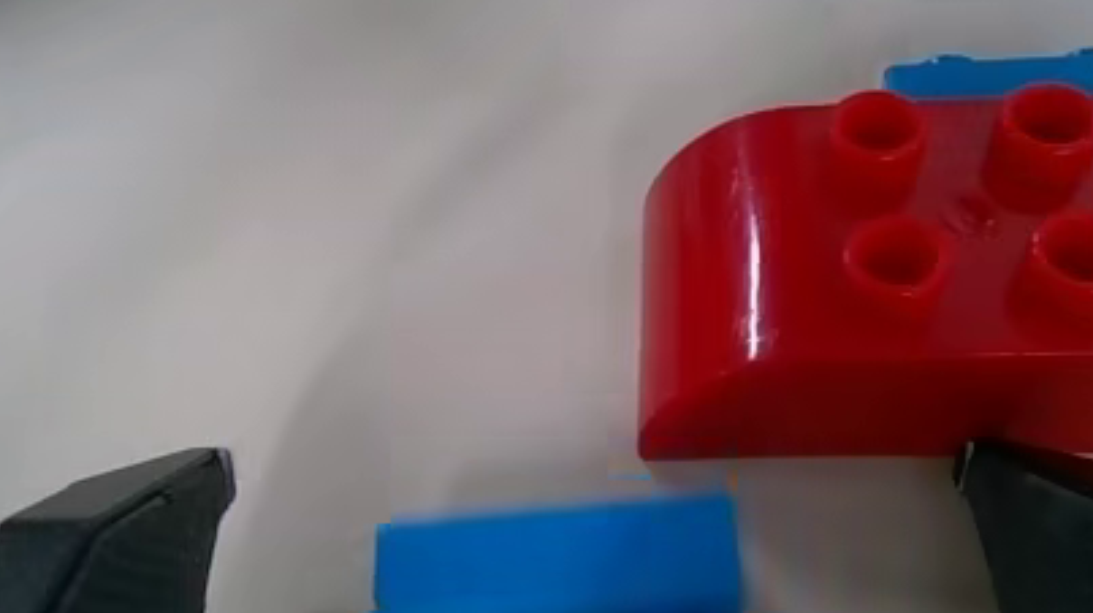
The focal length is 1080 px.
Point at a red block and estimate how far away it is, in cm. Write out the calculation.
Pixel: (885, 272)
Edge pixels: (969, 102), (972, 438)
Size in the image = √((972 - 969)² + (438 - 102)²) = 336 px
Real size ≈ 3.1 cm
Depth = focal length · real size / size in the image = 1080 · 3.1 / 336 = 10.0 cm
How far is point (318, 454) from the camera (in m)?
0.112
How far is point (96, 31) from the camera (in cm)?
15.3
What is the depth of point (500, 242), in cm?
12.3
